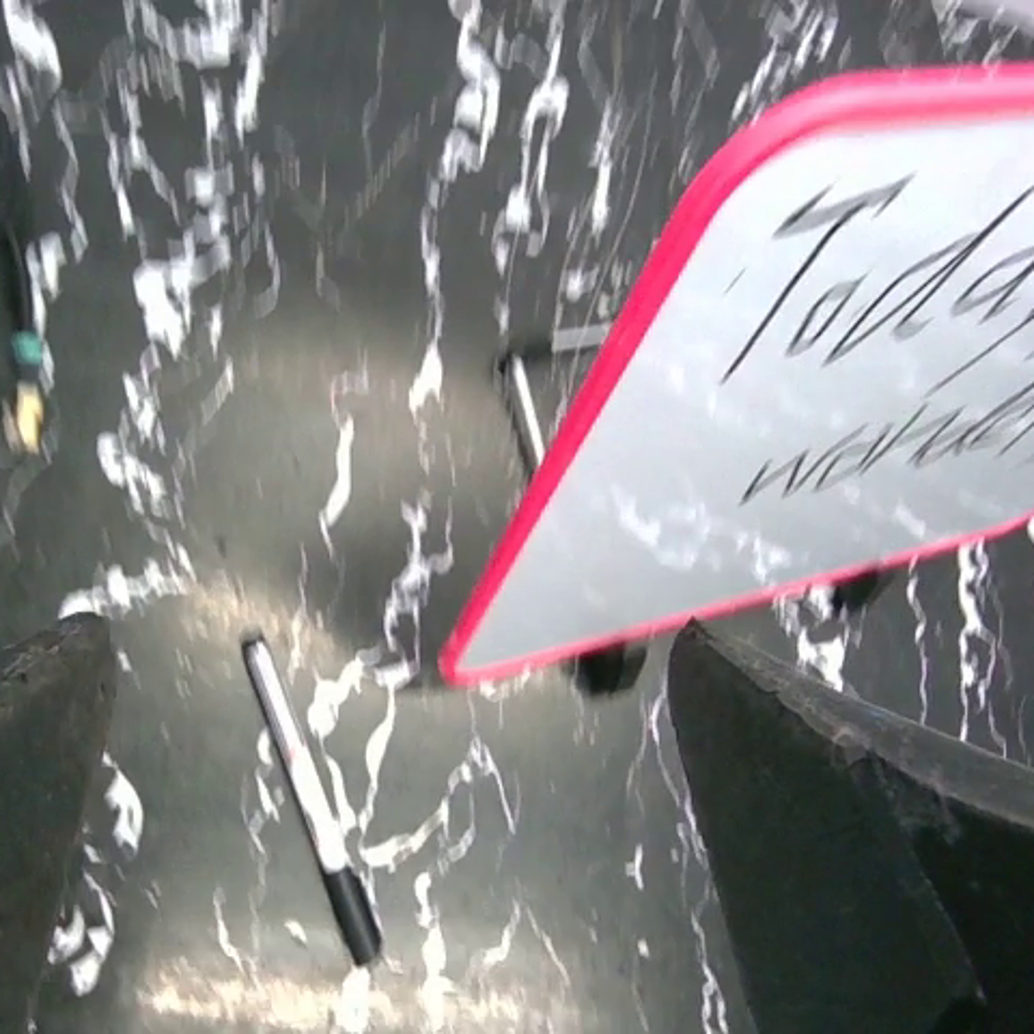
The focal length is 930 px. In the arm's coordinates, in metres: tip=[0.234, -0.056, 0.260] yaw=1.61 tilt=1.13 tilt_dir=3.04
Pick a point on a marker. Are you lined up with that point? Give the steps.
Marker: at (360, 927)
Spot straight below the gripper: (217, 703)
Gap right in the image: about 0.060 m
Gap up in the image: about -0.088 m
Image right, in the arm's axes = (cos(yaw), sin(yaw)) = (cos(1.61), sin(1.61)) = (-0.039, 0.999)
Image up, in the arm's axes = (-sin(yaw), cos(yaw)) = (-0.999, -0.039)
Move = gap right * image right + gap up * image up = 0.060 * (-0.039, 0.999) + (-0.088) * (-0.999, -0.039) = (0.086, 0.063) m
New position = tip + move = (0.234, -0.056) + (0.086, 0.063) = (0.320, 0.007) m
Distance to move = sqrt(0.086^2 + 0.063^2) = 0.107 m
Lined up (within 0.02 m)? 0.107 >= 0.02, so no
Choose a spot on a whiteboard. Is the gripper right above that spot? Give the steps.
Whiteboard: at (981, 259)
Spot straight below the gripper: (217, 703)
Gap right in the image: about 0.167 m
Gap up in the image: about 0.107 m
Image right, in the arm's axes = (cos(yaw), sin(yaw)) = (cos(1.61), sin(1.61)) = (-0.039, 0.999)
Image up, in the arm's axes = (-sin(yaw), cos(yaw)) = (-0.999, -0.039)
Move = gap right * image right + gap up * image up = 0.167 * (-0.039, 0.999) + 0.107 * (-0.999, -0.039) = (-0.113, 0.163) m
New position = tip + move = (0.234, -0.056) + (-0.113, 0.163) = (0.121, 0.107) m
Distance to move = sqrt((-0.113)^2 + 0.163^2) = 0.198 m
Lined up (within 0.02 m)? 0.198 >= 0.02, so no
